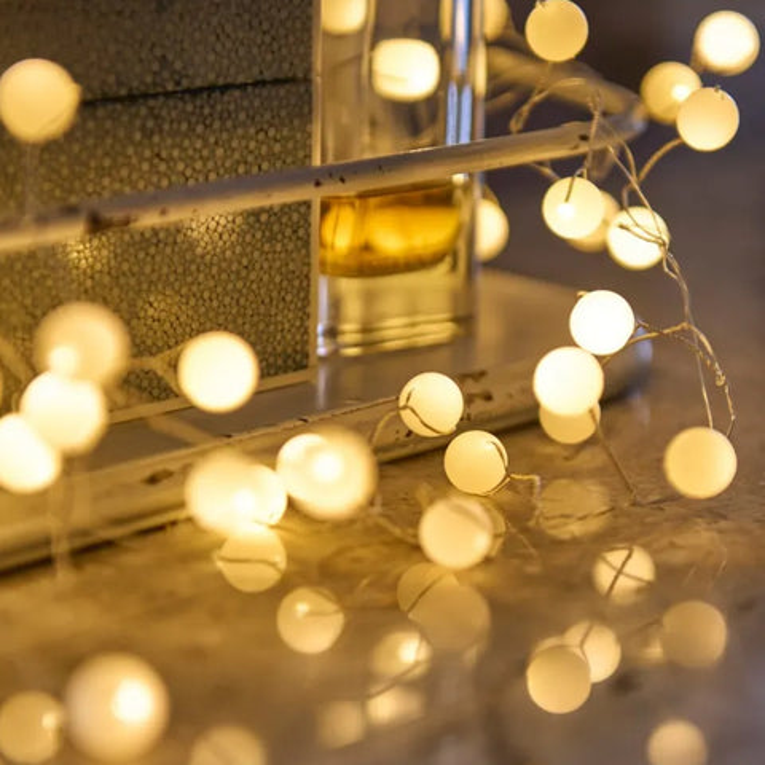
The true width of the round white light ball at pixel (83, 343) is 2 cm.
